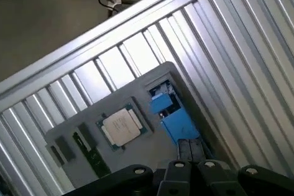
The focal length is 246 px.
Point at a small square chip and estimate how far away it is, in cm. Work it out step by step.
Pixel: (120, 126)
Opposite edges: (106, 136), (137, 117)
Span in pixels = √((137 − 106)² + (136 − 117)²) = 36 px
True span ≈ 4.9 cm
Depth = focal length × true span ÷ span in pixels = 246 × 4.9 ÷ 36 = 33.5 cm
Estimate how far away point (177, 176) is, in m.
0.099
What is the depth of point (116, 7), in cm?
81.1
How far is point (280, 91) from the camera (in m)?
0.344
